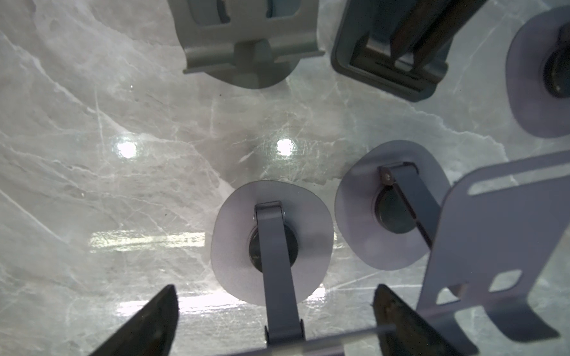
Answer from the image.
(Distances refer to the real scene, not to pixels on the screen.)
Straight-line distance, the spot at pixel (478, 103) to the spot at pixel (471, 281): 0.120 m.
The depth of the spot at pixel (463, 40) is 0.150 m.
The estimated depth of the spot at pixel (217, 130) from the camera is 0.137 m.
The distance between the camera and the spot at pixel (527, 89) comes out to 0.159 m.
The image puts the spot at pixel (280, 171) at a depth of 0.145 m.
The spot at pixel (500, 135) lies at roughly 0.161 m from the camera.
Comparing the spot at pixel (478, 103) and the spot at pixel (471, 281), the more distant object is the spot at pixel (478, 103).
